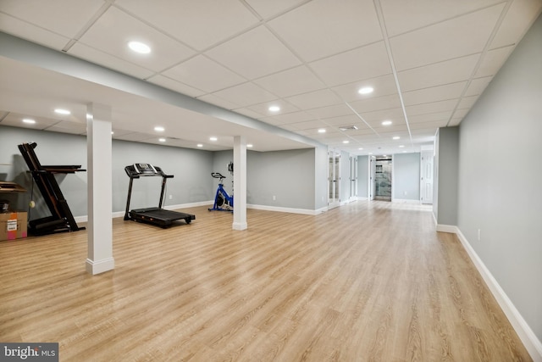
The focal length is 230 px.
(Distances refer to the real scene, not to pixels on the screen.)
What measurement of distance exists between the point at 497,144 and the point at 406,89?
1.14 m

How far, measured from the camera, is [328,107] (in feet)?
11.9

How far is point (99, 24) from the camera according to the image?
1677mm

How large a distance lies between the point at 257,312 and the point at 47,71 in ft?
9.47

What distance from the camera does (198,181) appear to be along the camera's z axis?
9.24 meters

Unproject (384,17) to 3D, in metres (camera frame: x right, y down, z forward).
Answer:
(0.80, -1.15, 1.59)

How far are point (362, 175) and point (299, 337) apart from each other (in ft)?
37.8

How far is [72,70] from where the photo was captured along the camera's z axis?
214 cm

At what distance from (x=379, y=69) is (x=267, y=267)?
2.70 metres

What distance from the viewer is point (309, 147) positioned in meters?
7.28

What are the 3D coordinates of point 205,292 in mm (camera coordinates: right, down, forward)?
(-690, 1175, 2383)

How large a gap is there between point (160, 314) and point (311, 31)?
2.68 meters

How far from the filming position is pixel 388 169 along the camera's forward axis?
1268 cm

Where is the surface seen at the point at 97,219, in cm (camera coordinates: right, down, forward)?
(-216, 47, 282)

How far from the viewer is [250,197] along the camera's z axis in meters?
8.82

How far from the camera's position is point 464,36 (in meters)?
1.79

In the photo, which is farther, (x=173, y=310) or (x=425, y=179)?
(x=425, y=179)

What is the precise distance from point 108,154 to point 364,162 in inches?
459

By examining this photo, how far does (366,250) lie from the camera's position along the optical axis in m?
3.79

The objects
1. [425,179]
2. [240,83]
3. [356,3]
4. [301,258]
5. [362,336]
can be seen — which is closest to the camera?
[356,3]

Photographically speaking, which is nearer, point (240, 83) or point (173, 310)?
point (173, 310)

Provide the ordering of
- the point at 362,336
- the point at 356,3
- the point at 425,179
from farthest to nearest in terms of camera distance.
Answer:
the point at 425,179, the point at 362,336, the point at 356,3
